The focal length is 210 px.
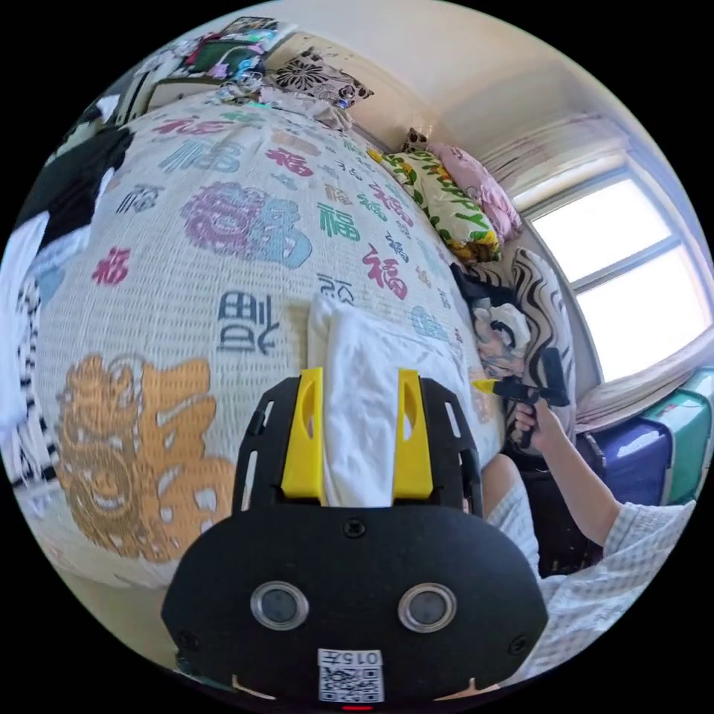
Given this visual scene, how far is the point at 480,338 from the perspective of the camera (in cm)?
69.1

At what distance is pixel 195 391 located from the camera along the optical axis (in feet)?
0.481

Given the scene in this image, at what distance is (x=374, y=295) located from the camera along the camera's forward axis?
0.345m

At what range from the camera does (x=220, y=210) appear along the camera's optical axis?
0.653 ft

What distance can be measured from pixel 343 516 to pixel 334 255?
347mm

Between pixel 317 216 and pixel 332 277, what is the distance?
14.9cm

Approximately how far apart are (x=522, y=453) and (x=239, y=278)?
93.9cm

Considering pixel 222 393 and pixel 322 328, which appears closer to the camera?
pixel 222 393

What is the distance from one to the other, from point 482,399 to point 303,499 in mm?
617

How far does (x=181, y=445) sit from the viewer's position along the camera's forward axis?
4.92 inches

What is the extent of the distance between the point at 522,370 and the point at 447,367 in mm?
490

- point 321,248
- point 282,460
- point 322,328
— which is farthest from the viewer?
point 321,248

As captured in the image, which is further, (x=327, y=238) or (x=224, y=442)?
(x=327, y=238)

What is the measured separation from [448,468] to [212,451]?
177mm

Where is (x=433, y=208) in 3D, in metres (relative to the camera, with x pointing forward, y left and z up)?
(0.915, -0.402, 0.854)

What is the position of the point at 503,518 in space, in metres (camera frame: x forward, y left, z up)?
(0.351, -0.353, -0.378)

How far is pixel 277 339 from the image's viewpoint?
0.695 feet

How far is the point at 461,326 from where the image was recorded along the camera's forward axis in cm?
60.4

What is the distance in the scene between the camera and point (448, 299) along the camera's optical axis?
1.985ft

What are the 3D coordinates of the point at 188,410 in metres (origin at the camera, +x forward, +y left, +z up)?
(0.138, 0.144, -0.039)

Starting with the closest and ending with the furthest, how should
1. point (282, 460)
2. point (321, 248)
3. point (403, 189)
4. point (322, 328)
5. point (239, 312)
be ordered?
point (282, 460) → point (239, 312) → point (322, 328) → point (321, 248) → point (403, 189)

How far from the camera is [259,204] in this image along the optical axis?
245 millimetres

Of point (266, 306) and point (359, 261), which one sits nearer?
point (266, 306)
